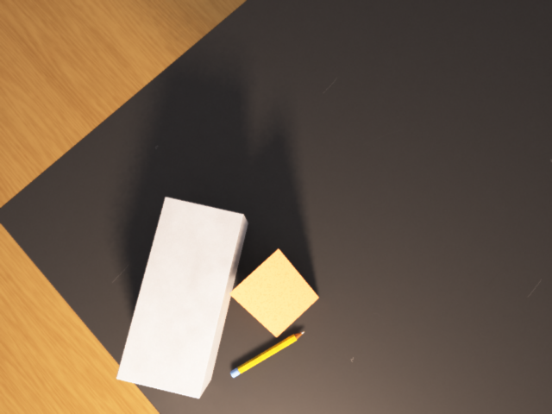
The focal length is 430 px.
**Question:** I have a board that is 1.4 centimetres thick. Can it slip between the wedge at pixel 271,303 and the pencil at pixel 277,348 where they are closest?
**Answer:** no

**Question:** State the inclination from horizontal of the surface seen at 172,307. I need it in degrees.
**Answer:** 0 deg

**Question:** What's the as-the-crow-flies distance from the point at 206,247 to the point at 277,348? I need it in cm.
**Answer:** 15.5 centimetres

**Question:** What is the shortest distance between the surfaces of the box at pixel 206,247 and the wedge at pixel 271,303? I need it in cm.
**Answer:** 0.5 centimetres

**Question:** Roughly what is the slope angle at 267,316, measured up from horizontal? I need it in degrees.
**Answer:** 46 deg

